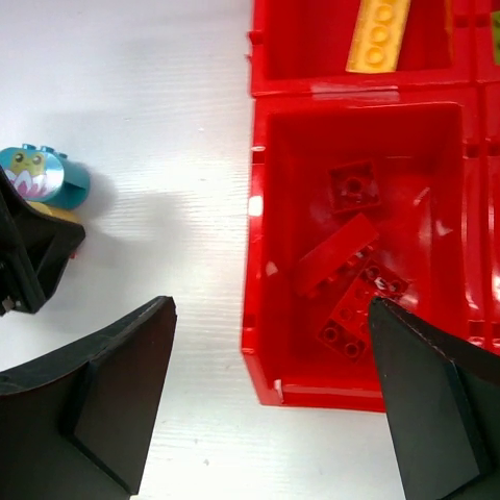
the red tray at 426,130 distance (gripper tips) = 6.0 inches
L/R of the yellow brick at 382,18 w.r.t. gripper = right
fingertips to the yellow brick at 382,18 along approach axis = 9.0 inches
